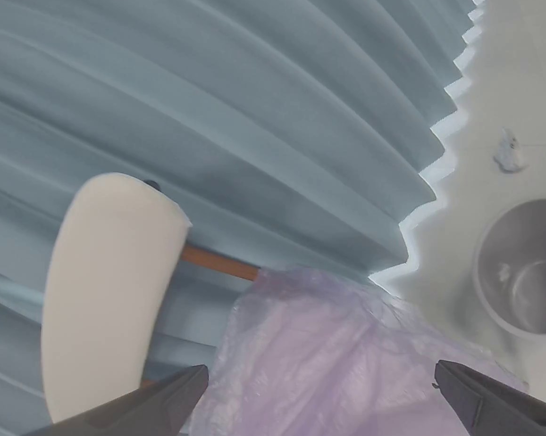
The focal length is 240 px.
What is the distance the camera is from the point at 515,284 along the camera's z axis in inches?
14.54

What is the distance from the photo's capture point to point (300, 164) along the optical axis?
0.556m

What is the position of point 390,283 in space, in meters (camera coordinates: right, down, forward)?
(0.372, 0.207, 0.698)

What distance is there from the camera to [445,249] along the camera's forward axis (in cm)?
58.1

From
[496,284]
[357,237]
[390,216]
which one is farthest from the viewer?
[390,216]

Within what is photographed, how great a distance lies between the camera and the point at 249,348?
312 millimetres

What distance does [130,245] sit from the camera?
0.315 m

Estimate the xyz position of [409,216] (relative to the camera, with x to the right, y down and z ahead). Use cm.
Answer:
(44.7, -1.4, 72.8)

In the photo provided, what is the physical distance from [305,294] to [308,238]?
1.029ft

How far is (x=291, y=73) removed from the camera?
0.456m

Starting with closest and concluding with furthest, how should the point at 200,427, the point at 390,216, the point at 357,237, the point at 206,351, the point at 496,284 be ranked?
the point at 200,427
the point at 496,284
the point at 206,351
the point at 357,237
the point at 390,216

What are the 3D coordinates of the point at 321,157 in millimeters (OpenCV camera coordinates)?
(117, -152, 595)

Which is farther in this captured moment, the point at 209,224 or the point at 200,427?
the point at 209,224

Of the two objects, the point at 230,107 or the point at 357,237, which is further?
the point at 357,237

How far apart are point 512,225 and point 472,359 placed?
34.2cm

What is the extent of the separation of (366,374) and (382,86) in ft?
2.143

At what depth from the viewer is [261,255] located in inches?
18.76

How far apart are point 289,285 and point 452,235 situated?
0.542 metres

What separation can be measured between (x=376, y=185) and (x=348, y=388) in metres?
0.564

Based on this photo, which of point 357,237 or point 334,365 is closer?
point 334,365

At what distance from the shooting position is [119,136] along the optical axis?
0.429 meters

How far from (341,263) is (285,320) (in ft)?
1.352

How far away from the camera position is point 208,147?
0.438 m
